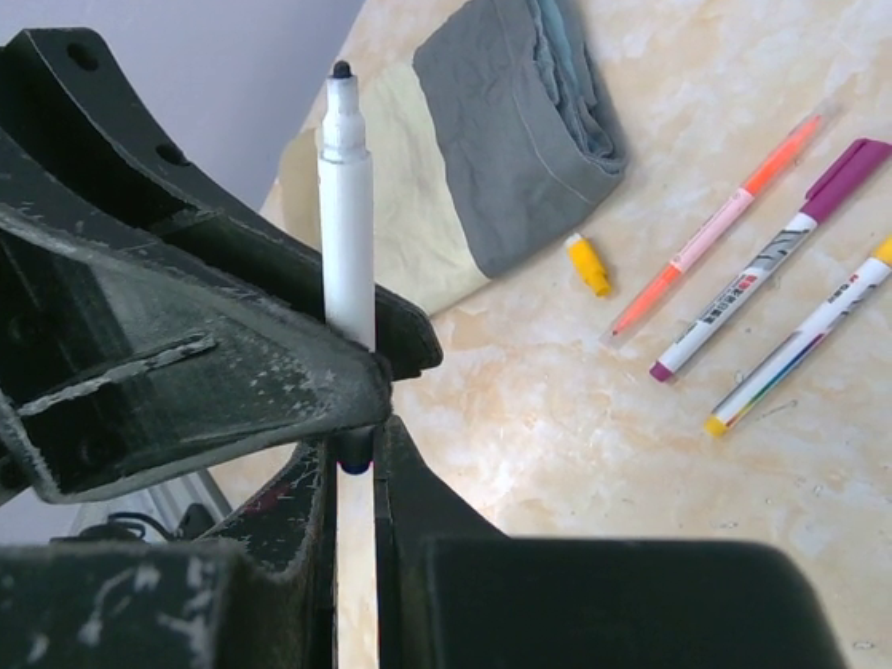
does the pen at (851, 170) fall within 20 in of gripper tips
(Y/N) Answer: Y
